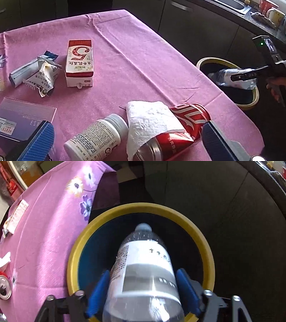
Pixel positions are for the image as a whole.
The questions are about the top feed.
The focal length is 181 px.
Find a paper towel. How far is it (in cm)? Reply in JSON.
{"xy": [150, 120], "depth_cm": 21.7}
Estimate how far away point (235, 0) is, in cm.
96.8
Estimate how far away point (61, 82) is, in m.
0.332
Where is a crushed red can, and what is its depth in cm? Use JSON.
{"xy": [176, 145], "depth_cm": 19.9}
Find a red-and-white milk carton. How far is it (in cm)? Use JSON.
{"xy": [79, 62], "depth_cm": 33.1}
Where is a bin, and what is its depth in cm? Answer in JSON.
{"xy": [205, 61], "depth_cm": 55.6}
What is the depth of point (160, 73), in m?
0.394
